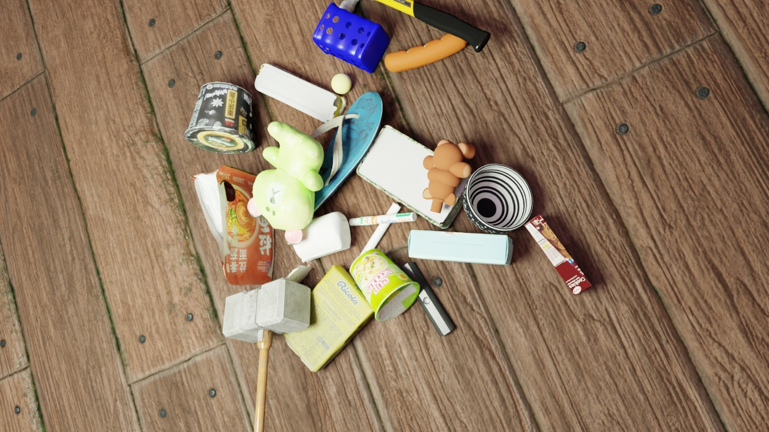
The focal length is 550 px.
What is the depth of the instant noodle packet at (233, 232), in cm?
107.0
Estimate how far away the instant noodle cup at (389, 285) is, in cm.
100.3
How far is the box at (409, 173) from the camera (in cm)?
102.7
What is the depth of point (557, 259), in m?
0.914
